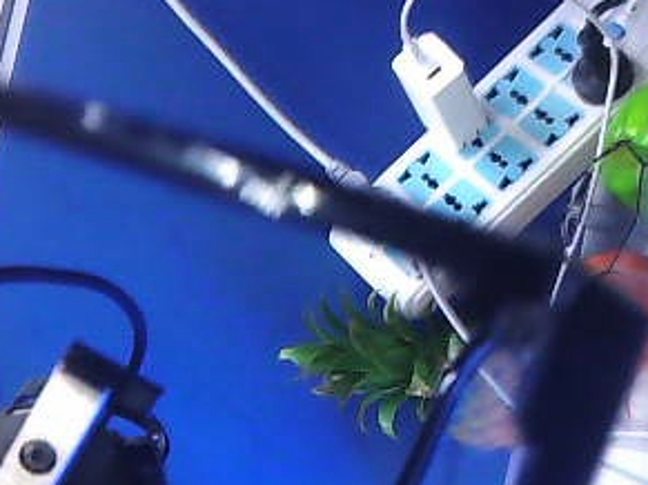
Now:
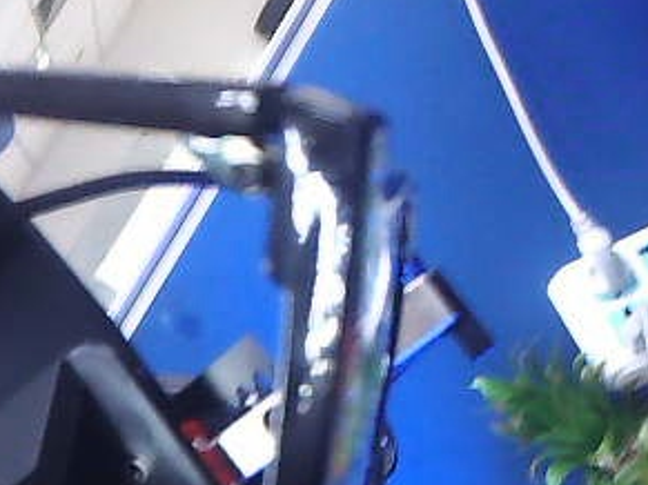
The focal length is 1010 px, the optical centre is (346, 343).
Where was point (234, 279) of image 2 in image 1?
[13, 329]
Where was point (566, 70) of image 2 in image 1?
[278, 26]
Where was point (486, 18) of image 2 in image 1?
out of view
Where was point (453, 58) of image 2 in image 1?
[163, 48]
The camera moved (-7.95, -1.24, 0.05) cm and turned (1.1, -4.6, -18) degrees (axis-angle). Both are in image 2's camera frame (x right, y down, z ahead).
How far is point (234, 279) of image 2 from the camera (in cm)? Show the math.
Same point in image 1: (13, 329)
Lens distortion: small
Corrected for the turn = (13, 329) rotated by (-1.1, 4.6, 18) degrees = (117, 261)
Disparity in x = 117 - 234 = -117 px
Pixels from centre = 117 - 346 = -229 px
Depth = (focal length * move right - pixels from centre * move ahead) / disparity = (1010 * (-7.95) - (-229) * 0.05) / (-117) = (-8029.5 - (-11.45)) / (-117) = -8018.05 / (-117) = 68.5 cm
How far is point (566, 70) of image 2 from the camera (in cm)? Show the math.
Same point in image 1: (278, 26)
Lens distortion: small
Corrected for the turn = (278, 26) rotated by (-1.1, 4.6, 18) degrees = (456, 54)
Disparity in x = 456 - 566 = -110 px
Pixels from centre = 456 - 346 = 110 px
Depth = (focal length * move right - pixels from centre * move ahead) / disparity = (1010 * (-7.95) - 110 * 0.05) / (-110) = (-8029.5 - 5.5) / (-110) = -8035 / (-110) = 73.0 cm
